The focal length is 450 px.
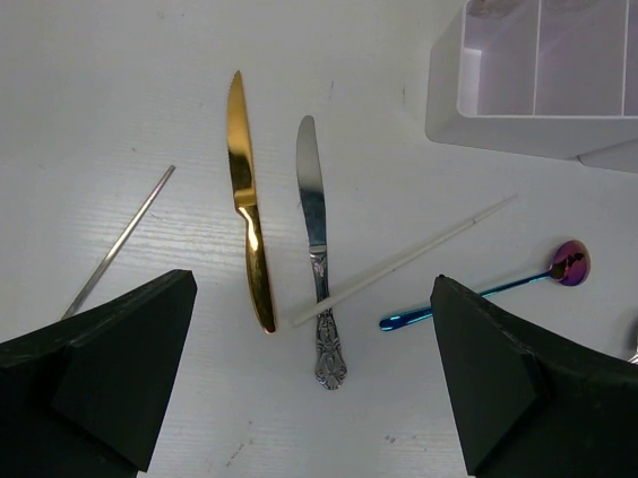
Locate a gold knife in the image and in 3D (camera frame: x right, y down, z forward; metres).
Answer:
(246, 214), at (-0.059, -0.020, 0.364)

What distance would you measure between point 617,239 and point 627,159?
2.99 inches

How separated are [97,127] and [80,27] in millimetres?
83

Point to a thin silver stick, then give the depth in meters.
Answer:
(119, 242), 0.354 meters

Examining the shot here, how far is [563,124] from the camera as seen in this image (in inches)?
12.20

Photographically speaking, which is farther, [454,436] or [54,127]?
[454,436]

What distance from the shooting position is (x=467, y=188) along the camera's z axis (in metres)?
0.391

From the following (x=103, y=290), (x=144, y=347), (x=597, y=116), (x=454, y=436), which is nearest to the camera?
(x=144, y=347)

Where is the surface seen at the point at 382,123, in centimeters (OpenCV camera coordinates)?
(5.6, -10.0, 38.5)

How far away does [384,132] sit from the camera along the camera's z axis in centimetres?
38.5

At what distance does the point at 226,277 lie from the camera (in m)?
0.364

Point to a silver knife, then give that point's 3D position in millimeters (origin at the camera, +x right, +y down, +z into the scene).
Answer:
[315,231], at (-3, -7, 373)

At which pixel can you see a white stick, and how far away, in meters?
(358,286), 0.374 meters

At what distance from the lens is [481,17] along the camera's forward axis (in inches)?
13.38

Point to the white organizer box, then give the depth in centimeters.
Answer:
[532,135], 34.1 centimeters

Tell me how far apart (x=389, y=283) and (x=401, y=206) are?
0.067 metres

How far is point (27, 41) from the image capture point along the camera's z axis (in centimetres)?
35.3

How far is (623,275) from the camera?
40.6 cm

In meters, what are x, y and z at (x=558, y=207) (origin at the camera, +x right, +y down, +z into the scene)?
(0.220, -0.029, 0.401)

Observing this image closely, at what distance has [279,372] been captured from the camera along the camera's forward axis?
1.199 feet

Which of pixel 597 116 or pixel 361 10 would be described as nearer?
pixel 597 116

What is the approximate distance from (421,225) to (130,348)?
0.312 meters
